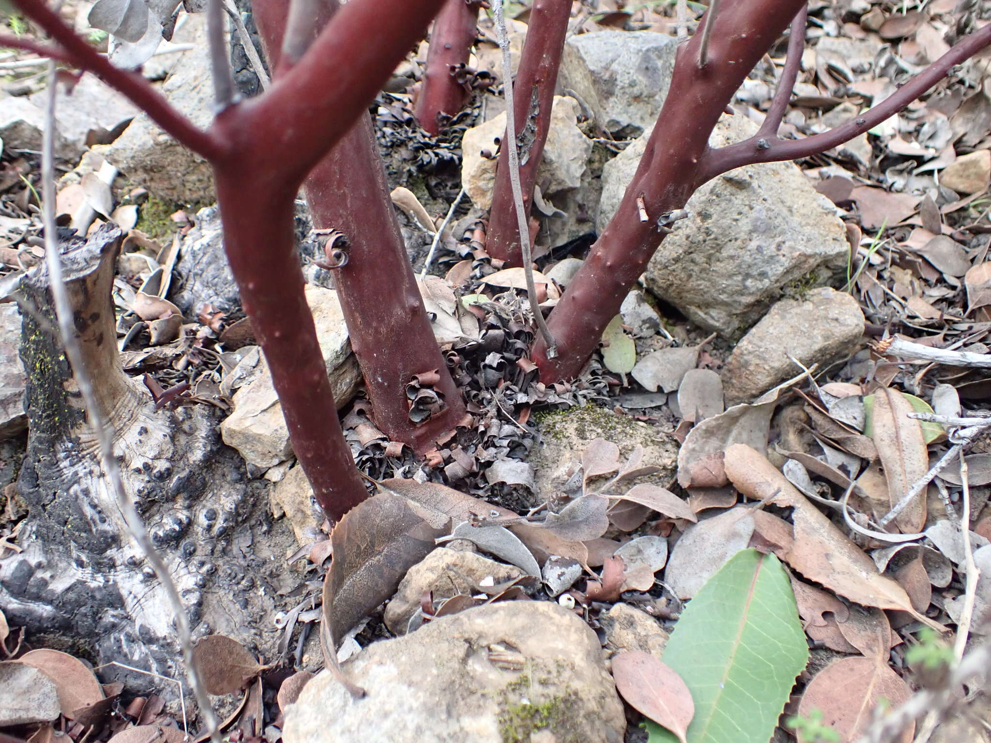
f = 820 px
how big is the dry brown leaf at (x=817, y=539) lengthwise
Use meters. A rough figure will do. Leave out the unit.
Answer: 0.12
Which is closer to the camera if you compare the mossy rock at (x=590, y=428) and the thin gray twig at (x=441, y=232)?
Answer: mossy rock
